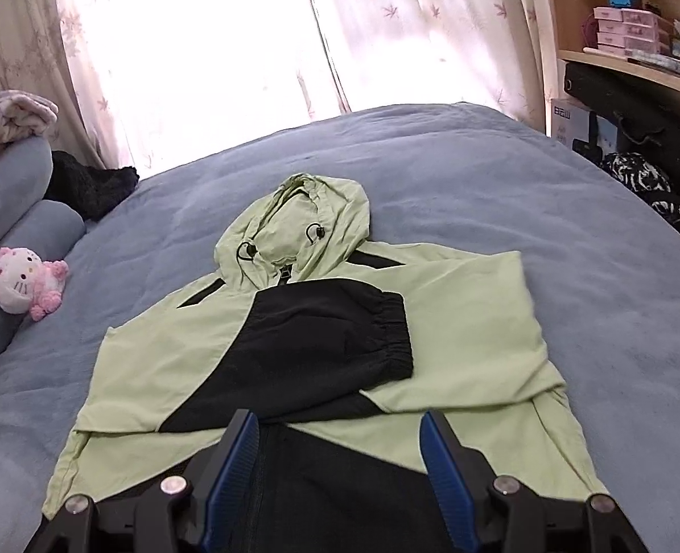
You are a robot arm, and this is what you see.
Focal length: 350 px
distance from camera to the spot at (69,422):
33 centimeters
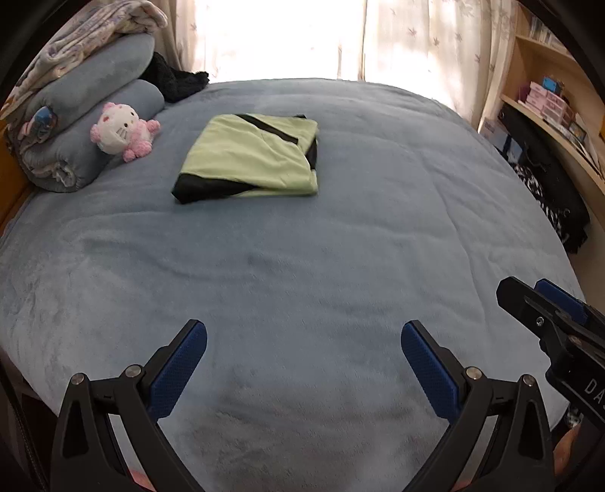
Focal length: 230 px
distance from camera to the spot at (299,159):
41 centimeters
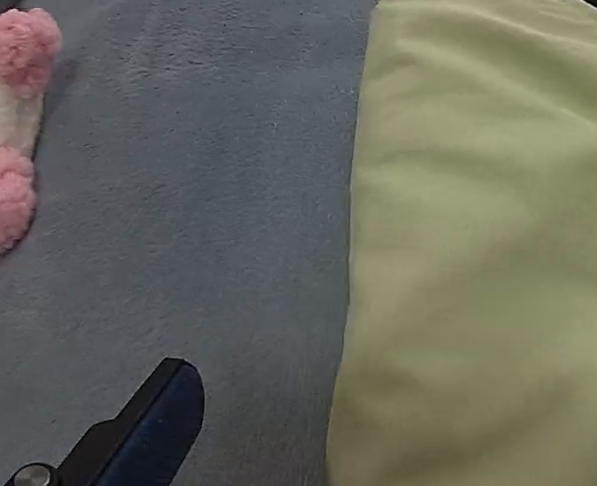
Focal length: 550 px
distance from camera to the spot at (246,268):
21 centimeters
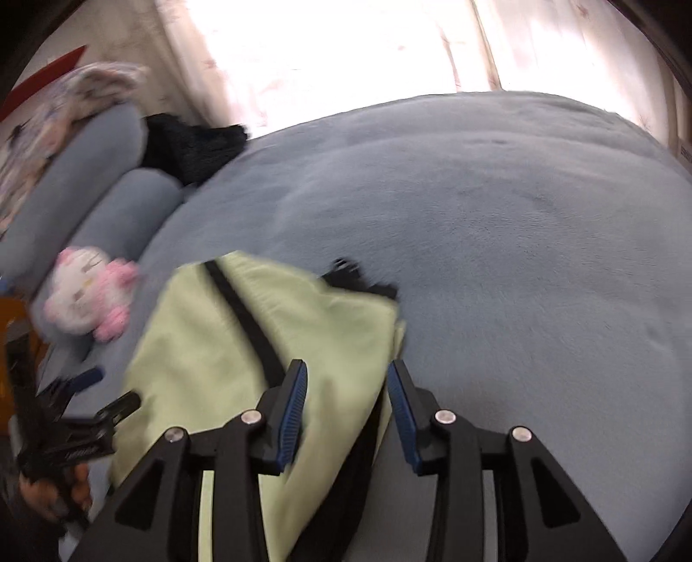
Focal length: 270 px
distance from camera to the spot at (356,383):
14 centimeters
